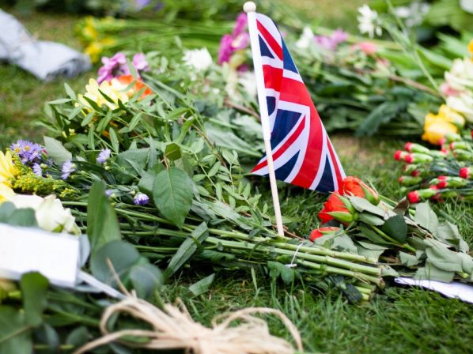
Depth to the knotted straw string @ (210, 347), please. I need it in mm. 865 millimetres.
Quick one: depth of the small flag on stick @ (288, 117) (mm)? 990 millimetres.
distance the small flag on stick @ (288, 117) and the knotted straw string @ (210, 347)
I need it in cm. 24.3 centimetres.
